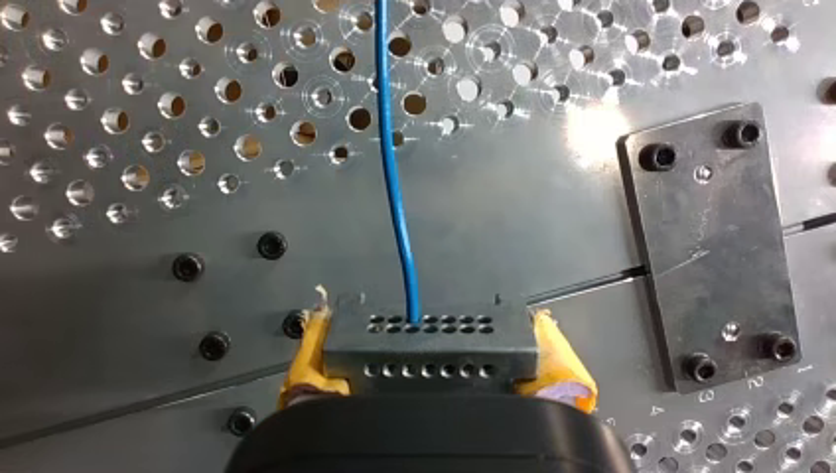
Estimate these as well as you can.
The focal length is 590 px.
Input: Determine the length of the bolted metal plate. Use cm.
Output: Approximately 10.0 cm.
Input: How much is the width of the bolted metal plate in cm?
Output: Approximately 5.1 cm.
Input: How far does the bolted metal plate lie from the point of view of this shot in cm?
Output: Approximately 21.7 cm.
